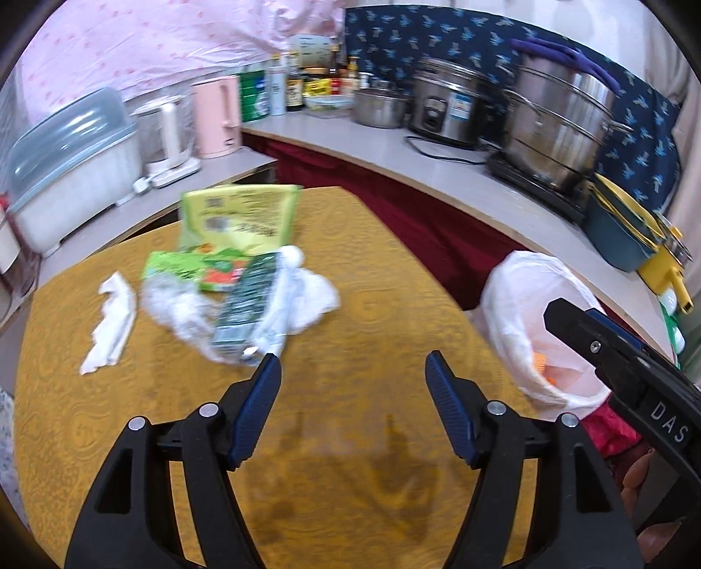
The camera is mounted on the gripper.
- Which lies at the greater depth: pixel (539, 274) or pixel (445, 500)?
- pixel (539, 274)
- How far away does pixel (441, 79) sit from the point where this was shot in metres?
- roughly 0.564 m
- How far is pixel (216, 280) from where the picture was taken in metres?
- roughly 0.278 m
- Find the distance between pixel (292, 419) and the camera. Report lengths in metres.
- roughly 0.204 m
- Roughly how far is pixel (350, 250) from pixel (292, 419) in the actual scene in metres?
- roughly 0.229 m
